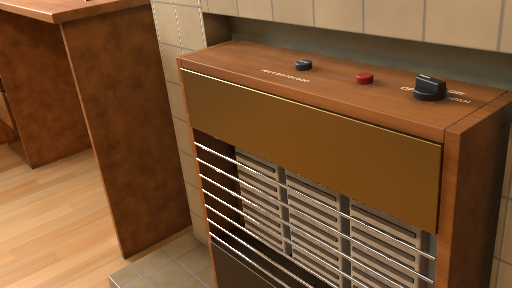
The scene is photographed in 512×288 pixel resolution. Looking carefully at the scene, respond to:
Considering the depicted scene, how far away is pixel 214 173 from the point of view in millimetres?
1129

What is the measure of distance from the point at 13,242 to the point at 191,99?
3.388 feet

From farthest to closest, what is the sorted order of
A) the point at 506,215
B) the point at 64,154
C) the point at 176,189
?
the point at 64,154 → the point at 176,189 → the point at 506,215

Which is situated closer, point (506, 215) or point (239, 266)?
point (506, 215)

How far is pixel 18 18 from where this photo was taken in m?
1.949

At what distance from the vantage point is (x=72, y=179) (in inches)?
79.76

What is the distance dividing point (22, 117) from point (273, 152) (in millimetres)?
1586

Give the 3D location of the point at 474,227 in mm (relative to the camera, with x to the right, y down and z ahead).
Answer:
(293, 112, 657)

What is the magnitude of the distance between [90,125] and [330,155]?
0.803m

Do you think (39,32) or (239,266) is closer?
(239,266)

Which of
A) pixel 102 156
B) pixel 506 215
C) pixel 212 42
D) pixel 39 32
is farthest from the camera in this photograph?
pixel 39 32

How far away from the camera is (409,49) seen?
75.8cm

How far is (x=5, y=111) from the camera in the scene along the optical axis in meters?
2.069

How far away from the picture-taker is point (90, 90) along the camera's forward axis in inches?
50.60

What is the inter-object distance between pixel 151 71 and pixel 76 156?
1.025 m

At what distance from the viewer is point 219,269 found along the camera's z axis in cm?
119.2

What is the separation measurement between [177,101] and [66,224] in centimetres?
76.0

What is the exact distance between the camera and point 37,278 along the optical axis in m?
1.465

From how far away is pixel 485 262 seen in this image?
0.720m

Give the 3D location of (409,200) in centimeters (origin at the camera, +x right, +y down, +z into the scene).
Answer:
(20.2, 7.4, 64.5)

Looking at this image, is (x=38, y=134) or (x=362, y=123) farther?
(x=38, y=134)

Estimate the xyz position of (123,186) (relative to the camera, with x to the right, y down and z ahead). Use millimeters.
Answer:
(-386, 124, 1427)

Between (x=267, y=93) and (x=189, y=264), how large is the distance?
73.7 centimetres
